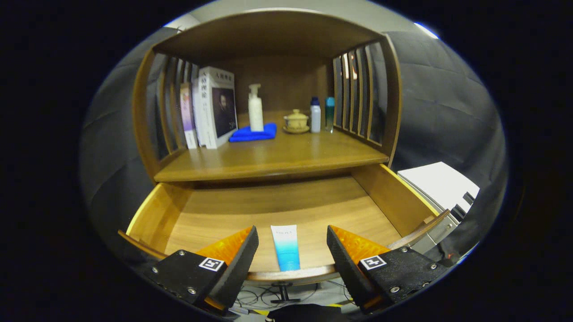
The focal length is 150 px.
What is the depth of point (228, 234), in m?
0.24
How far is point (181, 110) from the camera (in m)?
0.31
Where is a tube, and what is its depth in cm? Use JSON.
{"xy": [286, 247], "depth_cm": 21.7}
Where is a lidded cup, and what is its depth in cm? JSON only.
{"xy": [296, 120], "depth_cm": 43.8}
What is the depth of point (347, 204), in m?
0.32
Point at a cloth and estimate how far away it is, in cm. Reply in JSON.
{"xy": [250, 135], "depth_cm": 41.0}
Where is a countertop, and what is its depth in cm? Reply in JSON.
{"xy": [278, 158], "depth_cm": 29.0}
